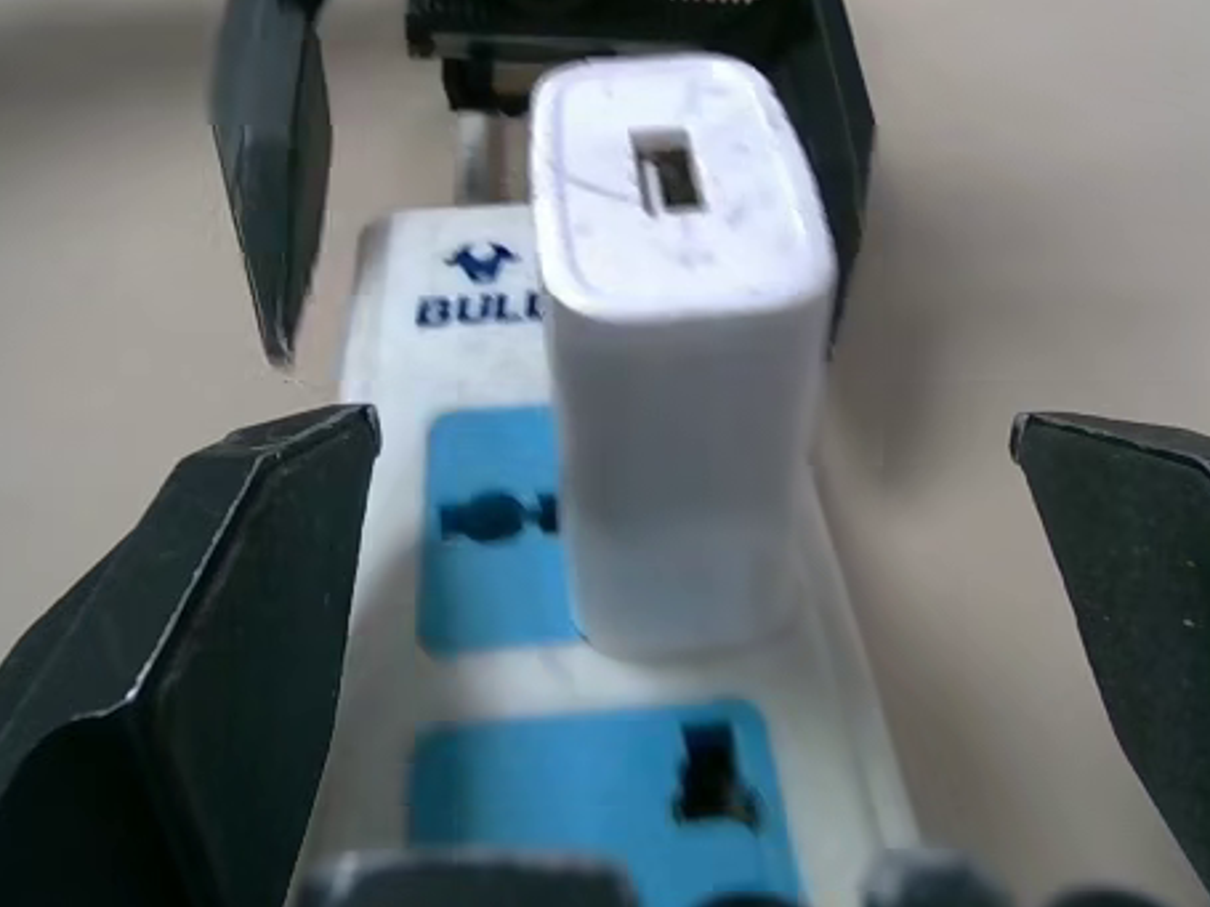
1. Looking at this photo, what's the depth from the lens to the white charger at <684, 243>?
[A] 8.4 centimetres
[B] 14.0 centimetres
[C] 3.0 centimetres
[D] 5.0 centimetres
A
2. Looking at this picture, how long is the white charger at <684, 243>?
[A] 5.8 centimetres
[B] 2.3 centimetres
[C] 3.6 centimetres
A
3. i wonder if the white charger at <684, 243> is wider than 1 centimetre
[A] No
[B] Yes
B
